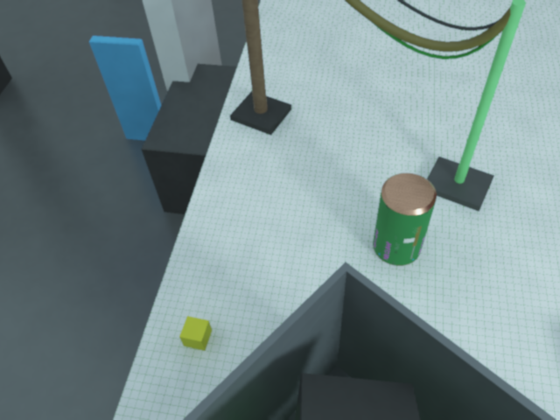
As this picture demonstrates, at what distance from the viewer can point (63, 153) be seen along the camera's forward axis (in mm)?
2157

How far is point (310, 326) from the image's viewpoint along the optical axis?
472 mm

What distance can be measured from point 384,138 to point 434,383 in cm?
47.8

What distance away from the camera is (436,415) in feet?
1.675

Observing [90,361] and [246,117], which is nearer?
[246,117]

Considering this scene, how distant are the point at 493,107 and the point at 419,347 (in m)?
0.586

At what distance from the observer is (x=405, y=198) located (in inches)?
24.87

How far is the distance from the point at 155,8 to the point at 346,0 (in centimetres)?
116.4

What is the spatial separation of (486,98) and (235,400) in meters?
0.467

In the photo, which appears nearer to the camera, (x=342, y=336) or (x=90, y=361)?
(x=342, y=336)

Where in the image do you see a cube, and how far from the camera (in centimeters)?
(196, 332), 64.0 centimeters

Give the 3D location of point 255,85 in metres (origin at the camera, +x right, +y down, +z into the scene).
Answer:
(-0.040, -0.198, 0.846)

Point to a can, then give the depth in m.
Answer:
(403, 218), 0.629 m

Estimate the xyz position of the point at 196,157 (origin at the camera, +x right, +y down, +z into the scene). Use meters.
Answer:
(-0.262, -0.166, 1.666)

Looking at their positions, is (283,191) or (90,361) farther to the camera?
(90,361)

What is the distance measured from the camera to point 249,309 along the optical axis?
0.687 meters

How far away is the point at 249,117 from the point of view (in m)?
0.887

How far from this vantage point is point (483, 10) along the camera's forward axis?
1071 millimetres

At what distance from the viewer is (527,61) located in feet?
3.167
